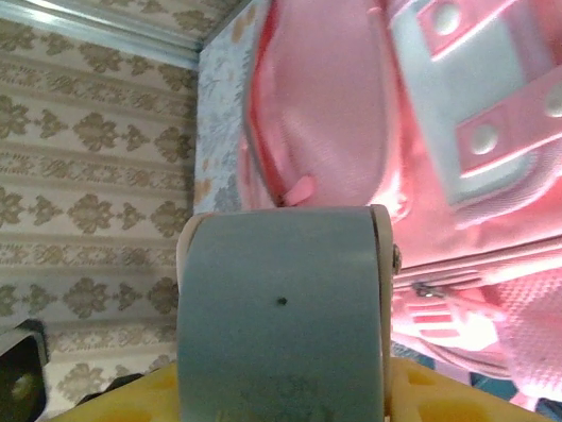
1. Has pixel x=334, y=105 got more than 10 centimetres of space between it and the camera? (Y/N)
Y
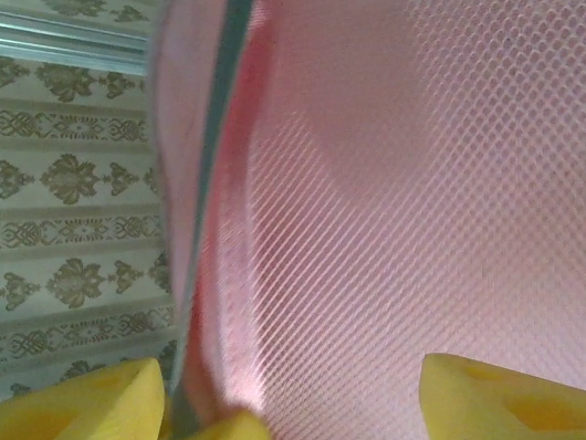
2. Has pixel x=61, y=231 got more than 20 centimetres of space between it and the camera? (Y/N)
Y
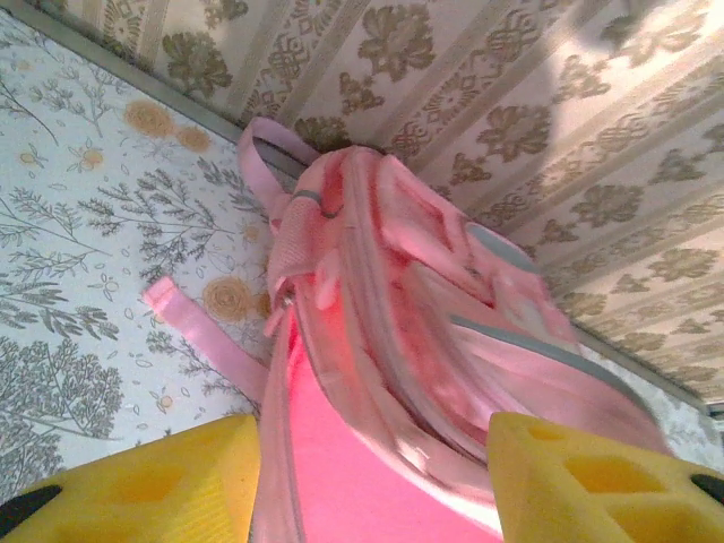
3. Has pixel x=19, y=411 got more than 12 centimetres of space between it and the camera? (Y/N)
Y
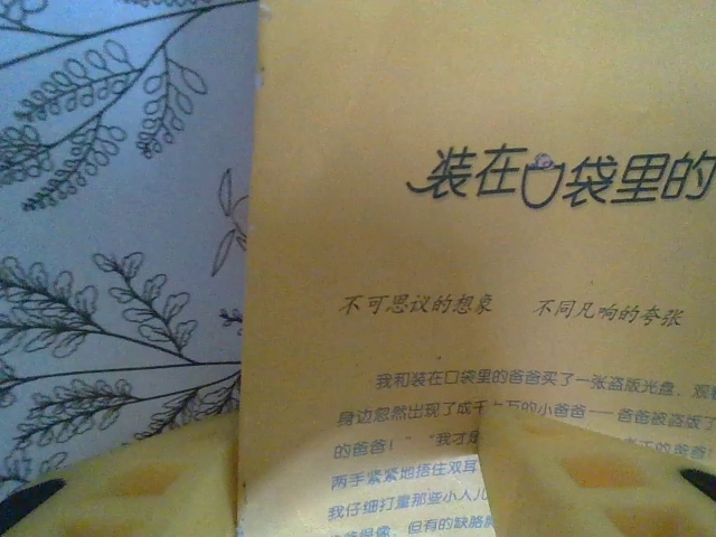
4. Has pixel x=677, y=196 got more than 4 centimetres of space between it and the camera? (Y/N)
Y
